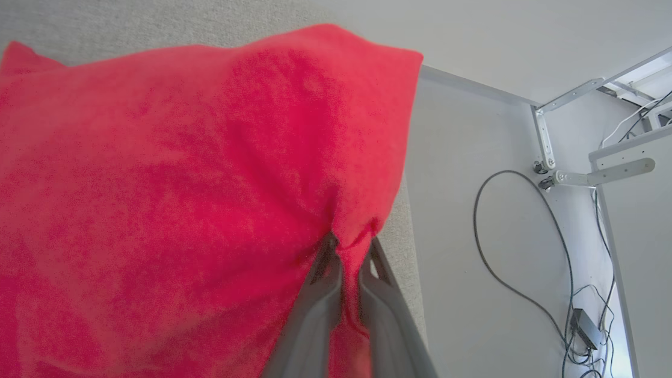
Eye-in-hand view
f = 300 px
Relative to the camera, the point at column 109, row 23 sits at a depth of 20 cm.
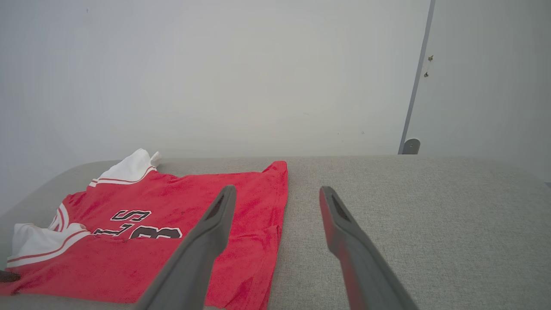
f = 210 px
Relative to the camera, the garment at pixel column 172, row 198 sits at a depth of 36 cm.
